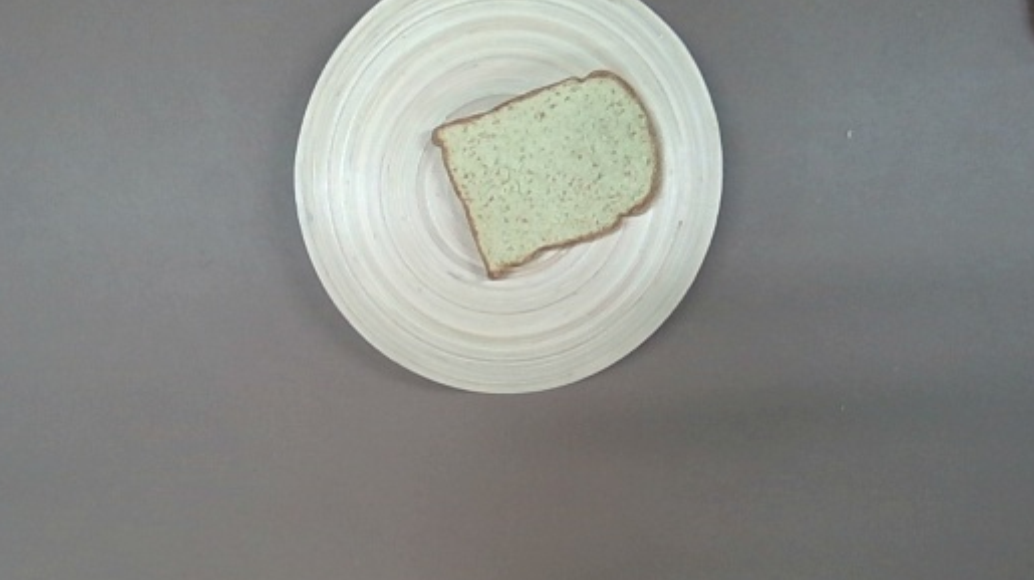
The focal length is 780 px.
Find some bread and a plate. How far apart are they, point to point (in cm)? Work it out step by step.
Bread: pixel (547, 169), depth ≈ 55.8 cm
Plate: pixel (472, 35), depth ≈ 55.2 cm
Offset across the image ≈ 10.9 cm
Depth offset = 55.8 - 55.2 = 0.6 cm
Total distance = √(offset across the image² + depth offset²) = √(10.9² + 0.6²) = 10.9 cm
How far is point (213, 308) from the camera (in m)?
0.622
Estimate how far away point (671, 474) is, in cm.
62.7
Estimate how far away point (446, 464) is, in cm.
63.6
